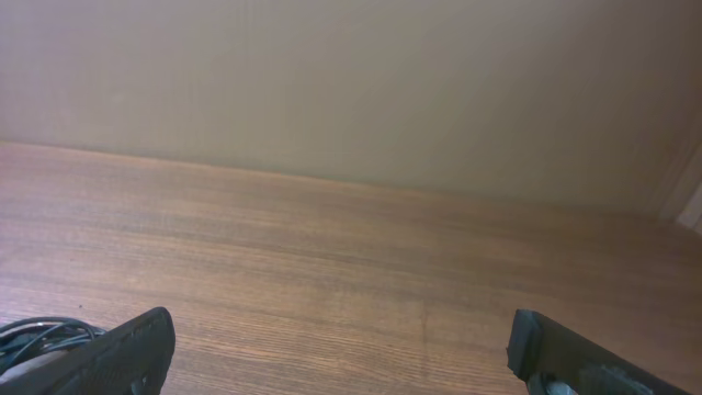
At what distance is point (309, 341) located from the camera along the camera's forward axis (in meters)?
0.311

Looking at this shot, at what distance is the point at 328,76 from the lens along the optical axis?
1.872 feet

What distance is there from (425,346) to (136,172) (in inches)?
20.73

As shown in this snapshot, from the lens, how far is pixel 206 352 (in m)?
0.291

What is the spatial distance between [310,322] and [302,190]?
28.7cm

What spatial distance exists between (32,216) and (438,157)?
588 mm

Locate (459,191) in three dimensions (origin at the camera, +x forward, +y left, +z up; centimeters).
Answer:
(63.8, -20.0, 0.9)

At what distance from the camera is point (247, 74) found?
1.903ft

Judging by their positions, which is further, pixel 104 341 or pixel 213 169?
pixel 213 169

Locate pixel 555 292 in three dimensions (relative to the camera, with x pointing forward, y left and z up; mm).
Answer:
(404, -238, -110)

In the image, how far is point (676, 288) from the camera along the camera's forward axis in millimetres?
432

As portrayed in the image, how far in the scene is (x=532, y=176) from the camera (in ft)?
2.012

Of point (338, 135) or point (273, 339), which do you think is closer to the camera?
point (273, 339)

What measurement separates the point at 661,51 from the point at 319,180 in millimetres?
549

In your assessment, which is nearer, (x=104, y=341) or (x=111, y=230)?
(x=104, y=341)

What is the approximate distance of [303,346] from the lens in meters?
0.307

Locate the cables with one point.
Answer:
(45, 336)

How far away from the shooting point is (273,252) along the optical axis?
1.388ft
